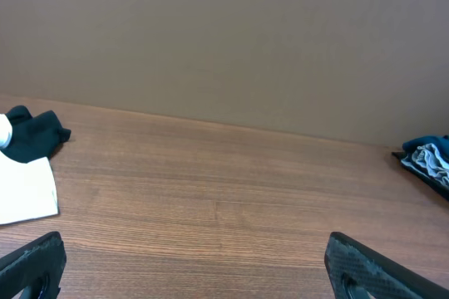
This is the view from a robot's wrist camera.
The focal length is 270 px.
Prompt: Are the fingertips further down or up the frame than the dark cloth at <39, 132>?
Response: down

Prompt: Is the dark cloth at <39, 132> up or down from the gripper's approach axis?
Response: down

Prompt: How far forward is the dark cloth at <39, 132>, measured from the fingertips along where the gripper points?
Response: 33.1 cm

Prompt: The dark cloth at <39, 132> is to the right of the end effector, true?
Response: no

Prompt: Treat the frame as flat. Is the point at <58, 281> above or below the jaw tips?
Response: below

